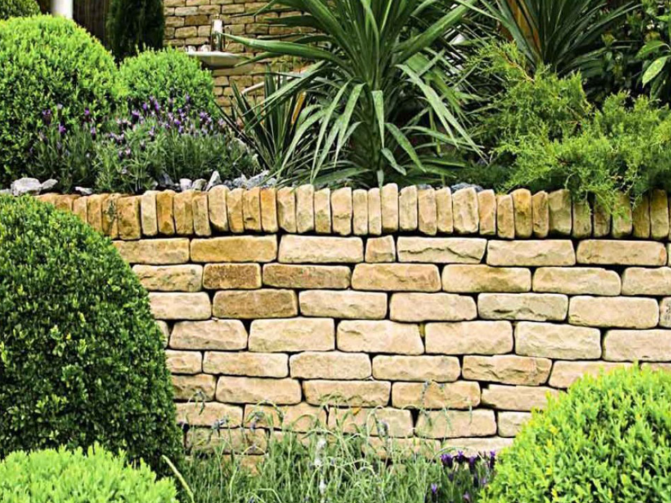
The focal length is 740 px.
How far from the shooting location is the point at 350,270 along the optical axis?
9.93ft

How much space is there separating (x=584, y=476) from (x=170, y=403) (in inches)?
54.4

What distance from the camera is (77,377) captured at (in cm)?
223

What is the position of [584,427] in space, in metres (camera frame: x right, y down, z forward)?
(0.65, 0.46, 1.95)

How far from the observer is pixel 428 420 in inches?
114

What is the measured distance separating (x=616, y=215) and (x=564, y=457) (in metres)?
1.32

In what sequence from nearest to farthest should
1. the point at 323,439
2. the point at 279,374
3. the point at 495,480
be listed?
the point at 495,480
the point at 323,439
the point at 279,374

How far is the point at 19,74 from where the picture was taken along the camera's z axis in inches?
141

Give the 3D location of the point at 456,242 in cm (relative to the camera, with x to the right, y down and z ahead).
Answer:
(49, -4, 297)

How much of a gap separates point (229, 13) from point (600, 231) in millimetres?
7095

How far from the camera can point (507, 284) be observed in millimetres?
2974

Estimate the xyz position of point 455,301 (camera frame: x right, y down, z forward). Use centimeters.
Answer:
(49, 20, 299)

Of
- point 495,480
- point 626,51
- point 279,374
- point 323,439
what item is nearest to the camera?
point 495,480

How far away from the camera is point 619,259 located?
9.67 feet

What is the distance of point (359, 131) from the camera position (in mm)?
3480

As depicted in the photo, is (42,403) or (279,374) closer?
(42,403)

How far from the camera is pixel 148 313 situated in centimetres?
256

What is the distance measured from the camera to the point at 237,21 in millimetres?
8936

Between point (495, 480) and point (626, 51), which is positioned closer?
point (495, 480)

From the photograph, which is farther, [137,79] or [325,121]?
[137,79]

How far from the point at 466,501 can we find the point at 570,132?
162 cm

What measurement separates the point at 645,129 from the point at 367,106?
3.90 ft

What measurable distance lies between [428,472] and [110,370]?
1282 millimetres
